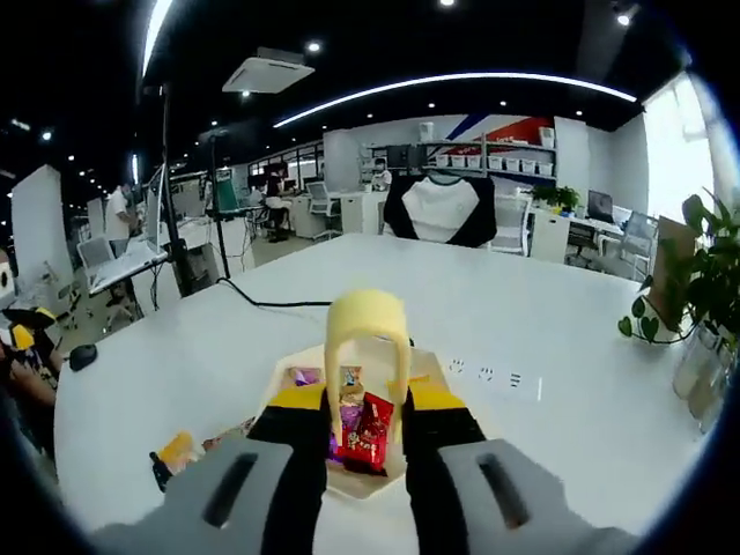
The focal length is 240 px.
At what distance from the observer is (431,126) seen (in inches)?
162.10

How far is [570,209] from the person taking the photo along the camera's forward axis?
1827 millimetres

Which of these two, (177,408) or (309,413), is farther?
(177,408)

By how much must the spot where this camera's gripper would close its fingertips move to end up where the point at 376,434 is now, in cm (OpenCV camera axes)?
(-0.2, 9.1, 6.2)

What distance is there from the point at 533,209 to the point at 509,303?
2199 mm

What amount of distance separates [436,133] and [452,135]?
369 mm

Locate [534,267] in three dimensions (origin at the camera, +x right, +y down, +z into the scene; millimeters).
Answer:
(503, -24, 602)

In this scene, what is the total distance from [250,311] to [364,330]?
456mm

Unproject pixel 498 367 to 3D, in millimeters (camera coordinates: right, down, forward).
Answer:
(180, 124, 279)

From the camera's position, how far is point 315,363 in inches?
11.43

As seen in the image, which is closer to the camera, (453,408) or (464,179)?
(453,408)

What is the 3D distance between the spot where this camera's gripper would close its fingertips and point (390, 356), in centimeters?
17.5

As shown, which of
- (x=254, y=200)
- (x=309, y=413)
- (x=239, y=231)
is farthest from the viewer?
(x=254, y=200)

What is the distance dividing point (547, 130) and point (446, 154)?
2193mm

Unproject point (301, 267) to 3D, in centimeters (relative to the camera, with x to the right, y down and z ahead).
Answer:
(-18.9, -2.3, 68.4)

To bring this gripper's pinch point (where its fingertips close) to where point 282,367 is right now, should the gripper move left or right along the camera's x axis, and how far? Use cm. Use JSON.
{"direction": "left", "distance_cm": 11.3}

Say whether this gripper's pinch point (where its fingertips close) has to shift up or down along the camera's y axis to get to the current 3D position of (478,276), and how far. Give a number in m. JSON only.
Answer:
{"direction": "up", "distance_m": 0.052}

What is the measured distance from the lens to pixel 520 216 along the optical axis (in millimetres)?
1791

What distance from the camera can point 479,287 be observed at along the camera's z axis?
1.664 ft

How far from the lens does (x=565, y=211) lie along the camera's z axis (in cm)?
181.6

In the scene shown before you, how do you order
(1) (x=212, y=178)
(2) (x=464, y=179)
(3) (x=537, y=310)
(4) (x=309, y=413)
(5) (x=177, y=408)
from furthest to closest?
(1) (x=212, y=178), (2) (x=464, y=179), (3) (x=537, y=310), (5) (x=177, y=408), (4) (x=309, y=413)

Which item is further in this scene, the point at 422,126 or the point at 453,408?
the point at 422,126

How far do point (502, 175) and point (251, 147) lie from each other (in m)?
4.091

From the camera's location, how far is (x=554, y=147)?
283.6cm

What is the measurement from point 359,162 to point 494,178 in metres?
3.127

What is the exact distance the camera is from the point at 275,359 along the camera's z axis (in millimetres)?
323

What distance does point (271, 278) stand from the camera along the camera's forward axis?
24.23 inches
